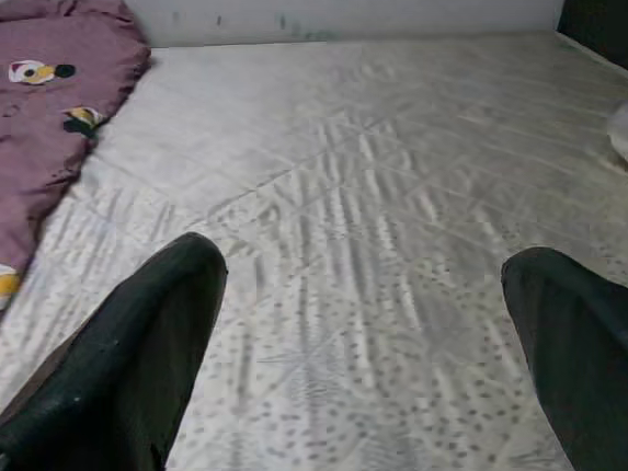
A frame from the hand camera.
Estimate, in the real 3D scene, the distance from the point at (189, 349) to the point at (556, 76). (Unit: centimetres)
124.0 cm
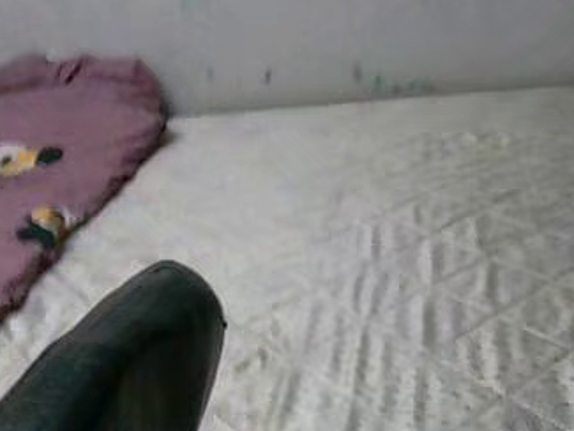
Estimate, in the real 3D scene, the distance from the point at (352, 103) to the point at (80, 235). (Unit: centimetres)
62.1 cm
